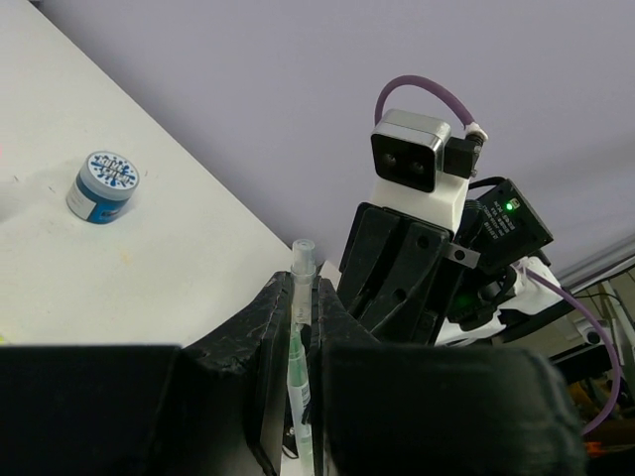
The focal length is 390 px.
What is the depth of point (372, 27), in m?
0.590
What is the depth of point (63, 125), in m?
0.555
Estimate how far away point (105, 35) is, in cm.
69.2
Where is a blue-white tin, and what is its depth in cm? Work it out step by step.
Pixel: (106, 180)
Endpoints: (83, 218), (121, 156)
Apparent size = √((121 - 83)² + (218 - 156)²) = 73 px
True size ≈ 9.0 cm
Depth = focal length × true size / apparent size = 390 × 9.0 / 73 = 48.1 cm
